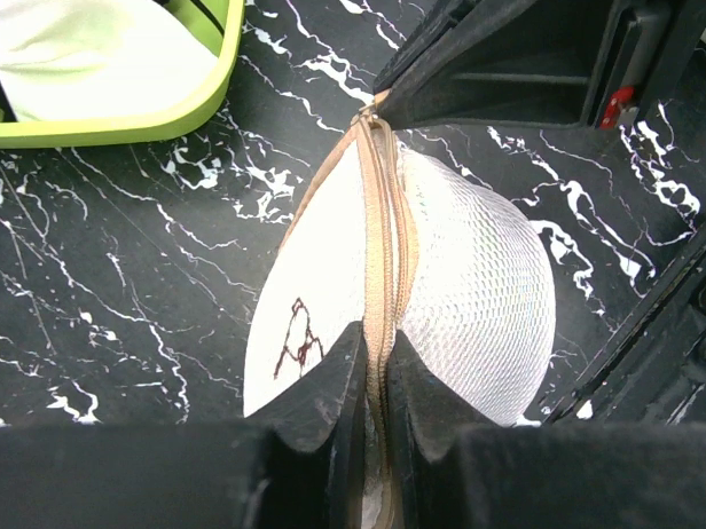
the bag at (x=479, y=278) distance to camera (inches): 7.3
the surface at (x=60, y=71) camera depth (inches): 13.2
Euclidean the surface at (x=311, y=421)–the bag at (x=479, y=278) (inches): 4.9
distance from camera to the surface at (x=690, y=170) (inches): 15.8
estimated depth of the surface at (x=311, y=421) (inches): 3.0
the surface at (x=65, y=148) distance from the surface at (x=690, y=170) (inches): 19.7
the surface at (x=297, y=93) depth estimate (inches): 15.5
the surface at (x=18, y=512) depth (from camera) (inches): 1.2
